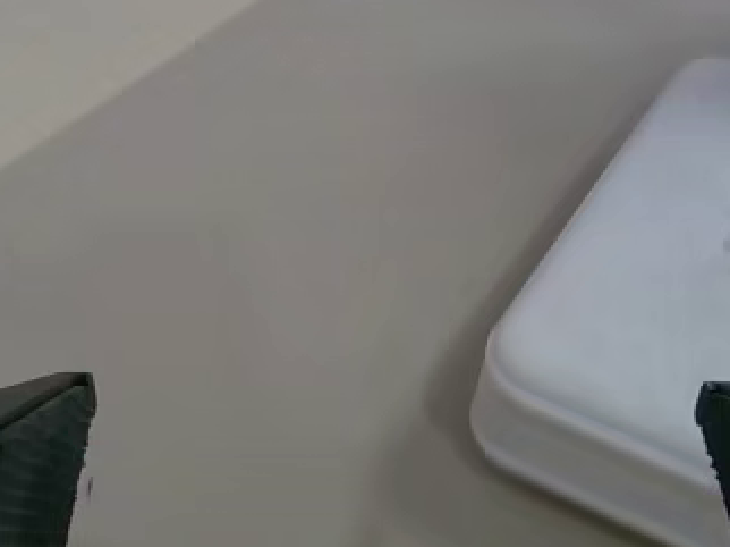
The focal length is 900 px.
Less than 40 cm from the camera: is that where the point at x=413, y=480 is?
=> Yep.
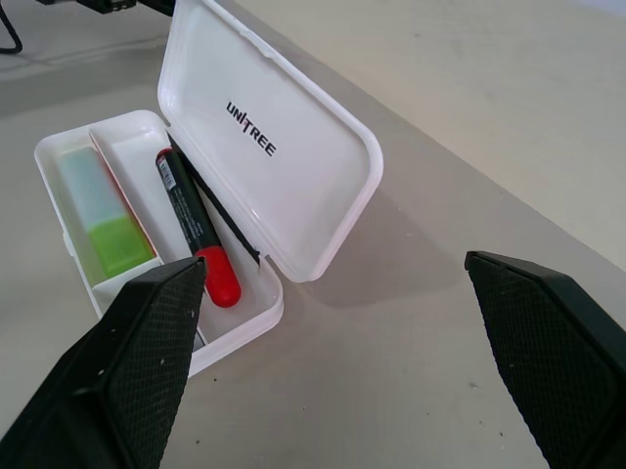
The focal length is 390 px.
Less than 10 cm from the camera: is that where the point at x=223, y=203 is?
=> Nope.
